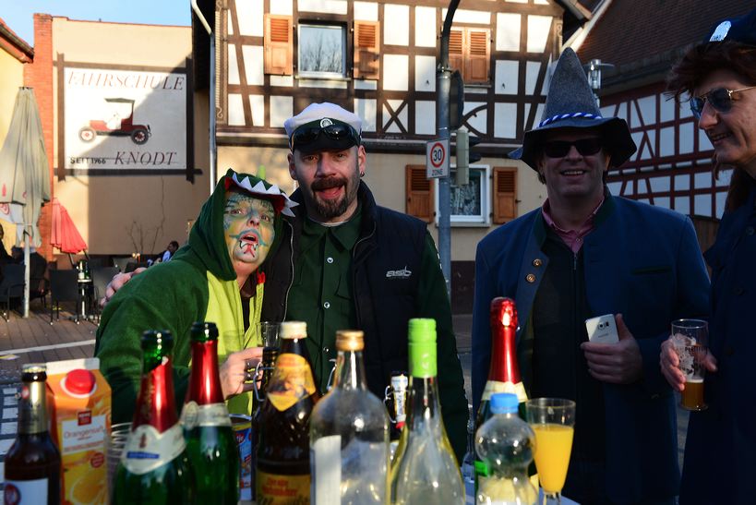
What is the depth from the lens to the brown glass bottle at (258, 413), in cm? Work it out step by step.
Edge pixels: (273, 346), (253, 500)
True size across the line of sight ≈ 33.6 cm
Apparent size = √((273 - 253)² + (500 - 346)²) = 155 px
Focal length ≈ 720 px
Depth = focal length × true size / apparent size = 720 × 33.6 / 155 = 156.1 cm
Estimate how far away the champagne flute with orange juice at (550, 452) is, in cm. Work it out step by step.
Edge pixels: (550, 398), (550, 504)
True size across the line of sight ≈ 19.7 cm
Apparent size = 504 - 398 = 106 px
Depth = focal length × true size / apparent size = 720 × 19.7 / 106 = 133.8 cm
